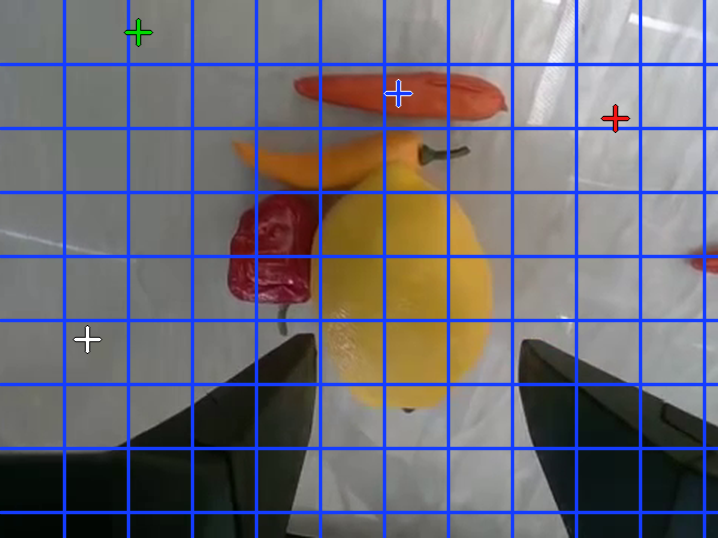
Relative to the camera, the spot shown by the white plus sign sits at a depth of 0.175 m.
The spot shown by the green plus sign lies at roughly 0.138 m from the camera.
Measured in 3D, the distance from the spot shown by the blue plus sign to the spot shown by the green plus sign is 0.076 m.
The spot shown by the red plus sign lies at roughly 0.136 m from the camera.
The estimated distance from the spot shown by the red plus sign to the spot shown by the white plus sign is 0.188 m.
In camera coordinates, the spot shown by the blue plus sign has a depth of 0.129 m.
